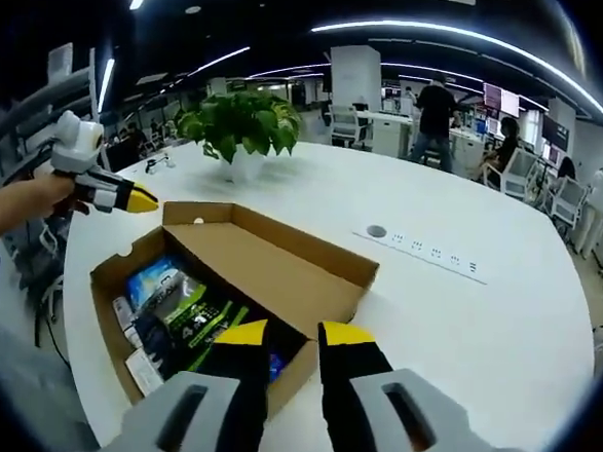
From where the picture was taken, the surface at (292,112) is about 59.6 cm away.
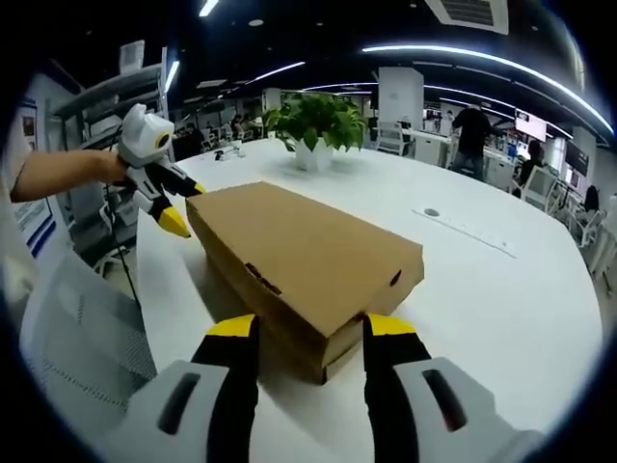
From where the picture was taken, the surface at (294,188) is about 58.8 cm away.
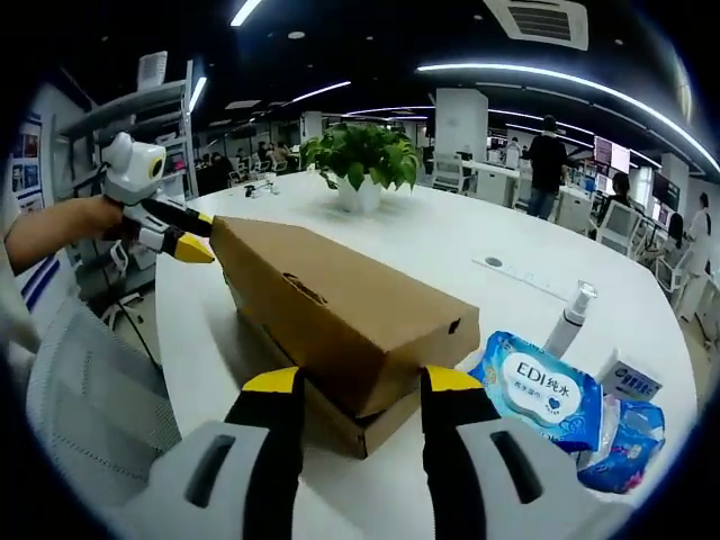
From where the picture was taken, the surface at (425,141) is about 536.3 cm away.
